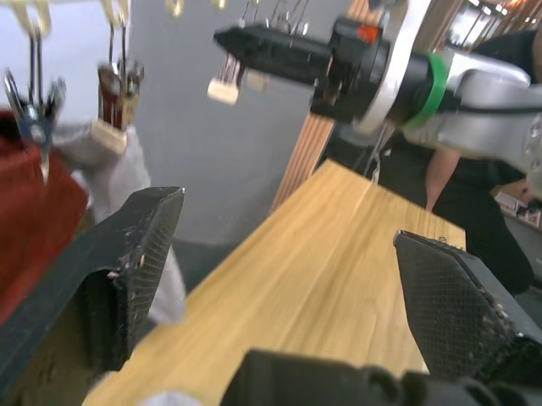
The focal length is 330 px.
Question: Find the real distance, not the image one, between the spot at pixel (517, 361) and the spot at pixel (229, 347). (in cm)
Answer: 29.0

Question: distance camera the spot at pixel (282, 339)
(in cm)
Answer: 33.1

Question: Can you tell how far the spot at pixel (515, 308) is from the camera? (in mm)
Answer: 65

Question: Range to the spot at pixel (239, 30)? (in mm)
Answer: 183

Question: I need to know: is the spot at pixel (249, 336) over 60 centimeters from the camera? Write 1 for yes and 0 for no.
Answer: 0

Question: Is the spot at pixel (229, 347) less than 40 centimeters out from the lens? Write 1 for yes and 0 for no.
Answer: 1

